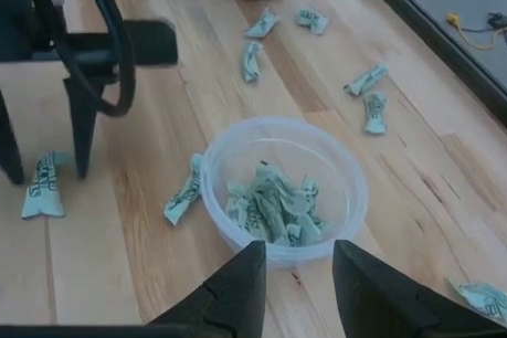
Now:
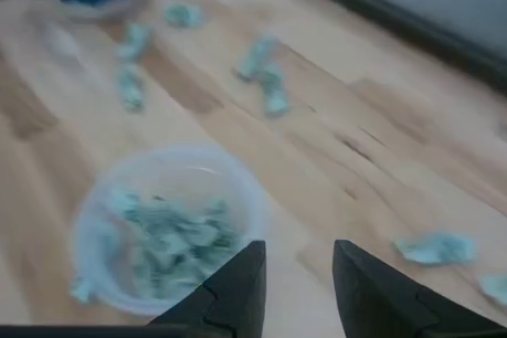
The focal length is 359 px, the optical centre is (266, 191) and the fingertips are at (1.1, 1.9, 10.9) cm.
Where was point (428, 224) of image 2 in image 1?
[482, 276]
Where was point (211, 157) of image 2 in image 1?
[321, 138]
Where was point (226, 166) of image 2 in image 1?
[333, 151]
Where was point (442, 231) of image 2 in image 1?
[492, 285]
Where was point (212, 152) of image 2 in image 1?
[322, 134]
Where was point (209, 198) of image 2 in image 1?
[306, 178]
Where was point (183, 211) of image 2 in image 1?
[283, 180]
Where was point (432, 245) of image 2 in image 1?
[481, 293]
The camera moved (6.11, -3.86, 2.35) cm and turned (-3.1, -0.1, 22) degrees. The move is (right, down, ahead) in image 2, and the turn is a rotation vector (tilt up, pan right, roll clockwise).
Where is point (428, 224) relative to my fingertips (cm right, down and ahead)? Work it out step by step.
Same point in image 1: (482, 276)
Lens distortion: small
Without the rotation = (482, 276) rotated by (3.1, 0.1, -22) degrees = (494, 170)
Disparity in x = 494 − 428 = 66 px
Pixels from centre = 494 − 266 = 228 px
Depth = (focal length × move right − pixels from centre × move ahead) ÷ disparity = (359 × 6.11 − 228 × 2.35) ÷ 66 = (2193.49 − 535.8) ÷ 66 = 1657.69 ÷ 66 = 25.1 cm
Right of the camera = (x − centre x) × depth ÷ focal length = (428 − 266) × 25.1 ÷ 359 = 11.3 cm
Down from the camera = (y − centre y) × depth ÷ focal length = (224 − 191) × 25.1 ÷ 359 = 2.3 cm
From the fingertips = (right, down, depth) − fingertips = (11.3, 2.3, 25.1) − (1.1, 1.9, 10.9) = (10.2, 0.4, 14.2) cm
If I closed now, would that point be between the fingertips? no
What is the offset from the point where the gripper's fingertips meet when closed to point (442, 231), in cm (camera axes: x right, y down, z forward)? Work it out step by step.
Same point in image 1: (492, 285)
Lens distortion: small
Without the rotation = (492, 285) rotated by (3.1, 0.1, -22) degrees = (507, 174)
Disparity in x = 507 − 442 = 65 px
Pixels from centre = 507 − 266 = 241 px
Depth = (focal length × move right − pixels from centre × move ahead) ÷ disparity = (359 × 6.11 − 241 × 2.35) ÷ 65 = (2193.49 − 566.35) ÷ 65 = 1627.14 ÷ 65 = 25.0 cm
Right of the camera = (x − centre x) × depth ÷ focal length = (442 − 266) × 25.0 ÷ 359 = 12.3 cm
Down from the camera = (y − centre y) × depth ÷ focal length = (231 − 191) × 25.0 ÷ 359 = 2.8 cm
From the fingertips = (right, down, depth) − fingertips = (12.3, 2.8, 25.0) − (1.1, 1.9, 10.9) = (11.2, 0.9, 14.1) cm
If I closed now, would that point be between the fingertips? no
